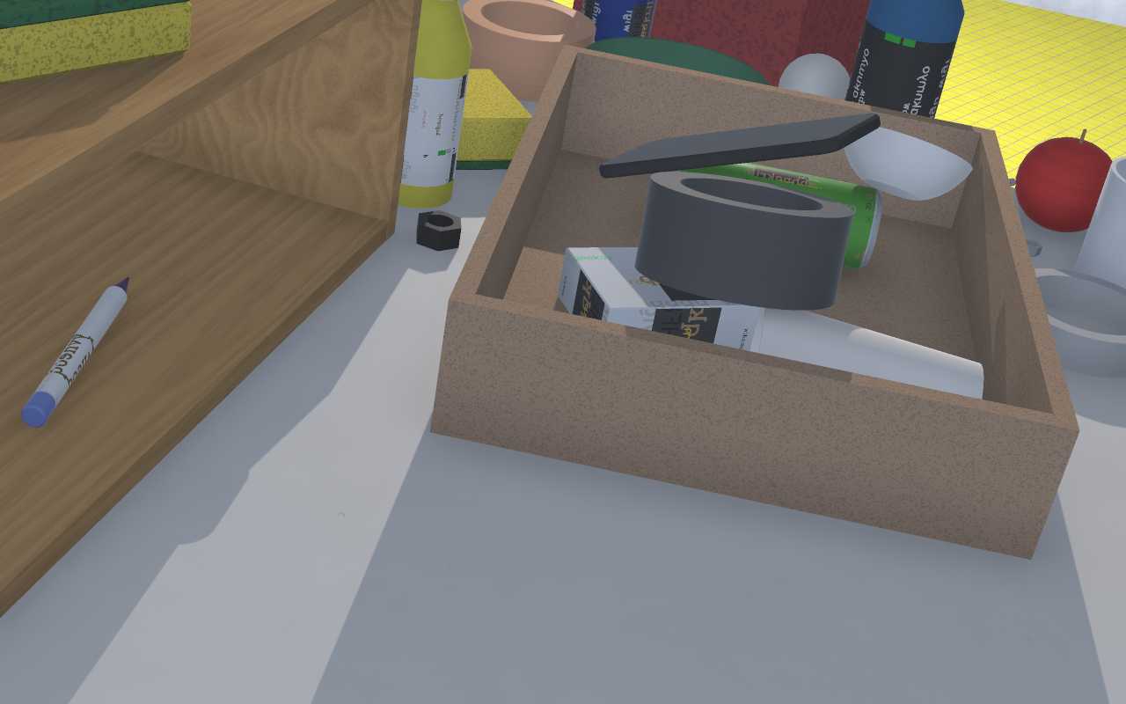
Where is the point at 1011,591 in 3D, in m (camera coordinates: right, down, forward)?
(0.211, 0.113, 0.753)

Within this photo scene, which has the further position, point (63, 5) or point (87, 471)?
point (87, 471)

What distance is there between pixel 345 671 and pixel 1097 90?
11.224 feet

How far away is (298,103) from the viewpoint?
94.4cm

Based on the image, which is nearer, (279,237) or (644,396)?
(644,396)

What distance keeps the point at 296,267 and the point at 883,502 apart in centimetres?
34.7

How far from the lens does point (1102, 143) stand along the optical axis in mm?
3377

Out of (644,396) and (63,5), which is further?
(644,396)

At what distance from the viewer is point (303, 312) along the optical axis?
86.4 cm

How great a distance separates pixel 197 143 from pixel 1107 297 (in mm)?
579

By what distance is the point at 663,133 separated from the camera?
1114 millimetres

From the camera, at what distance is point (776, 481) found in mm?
778

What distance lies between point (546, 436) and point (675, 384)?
70mm

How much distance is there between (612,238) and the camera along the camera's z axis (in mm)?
1014

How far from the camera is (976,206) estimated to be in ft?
3.42

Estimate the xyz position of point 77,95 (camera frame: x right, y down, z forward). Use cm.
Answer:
(-19.2, -10.1, 63.3)

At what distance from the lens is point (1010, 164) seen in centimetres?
317.9
